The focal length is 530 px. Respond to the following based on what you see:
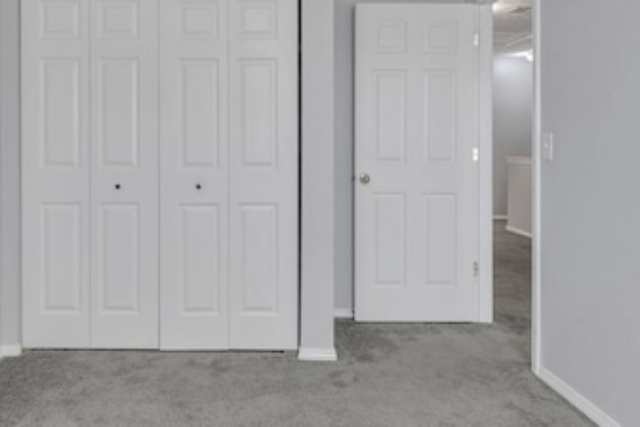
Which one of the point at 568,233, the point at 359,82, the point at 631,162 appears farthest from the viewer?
the point at 359,82

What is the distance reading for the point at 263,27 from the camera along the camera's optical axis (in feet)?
9.13

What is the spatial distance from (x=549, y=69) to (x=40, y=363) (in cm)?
298

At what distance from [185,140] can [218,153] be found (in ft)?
0.63

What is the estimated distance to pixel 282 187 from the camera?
2.93 metres

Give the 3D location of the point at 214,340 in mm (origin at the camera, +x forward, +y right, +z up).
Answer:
(2994, -606, -688)

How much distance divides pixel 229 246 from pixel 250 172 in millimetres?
429

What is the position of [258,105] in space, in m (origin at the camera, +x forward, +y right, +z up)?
(2.85, -0.35, 0.60)

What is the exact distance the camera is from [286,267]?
2.99 meters

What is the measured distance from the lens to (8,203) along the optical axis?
2719mm

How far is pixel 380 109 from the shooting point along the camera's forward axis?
137 inches

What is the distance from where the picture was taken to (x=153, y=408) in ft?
7.79

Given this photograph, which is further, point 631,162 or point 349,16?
point 349,16

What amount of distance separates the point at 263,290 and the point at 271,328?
21 centimetres

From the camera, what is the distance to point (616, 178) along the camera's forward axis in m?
2.31

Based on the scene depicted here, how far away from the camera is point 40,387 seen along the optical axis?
2485 millimetres

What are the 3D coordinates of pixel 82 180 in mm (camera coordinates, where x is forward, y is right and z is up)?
(2780, -1316, 185)

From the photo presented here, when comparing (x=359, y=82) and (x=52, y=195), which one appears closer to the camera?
(x=52, y=195)

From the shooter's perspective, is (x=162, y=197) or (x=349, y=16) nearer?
(x=162, y=197)

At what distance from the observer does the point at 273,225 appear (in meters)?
2.96

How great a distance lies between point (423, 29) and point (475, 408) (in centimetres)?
222

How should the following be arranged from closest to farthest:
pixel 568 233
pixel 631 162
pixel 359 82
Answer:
pixel 631 162 < pixel 568 233 < pixel 359 82

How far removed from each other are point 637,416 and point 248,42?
235 cm
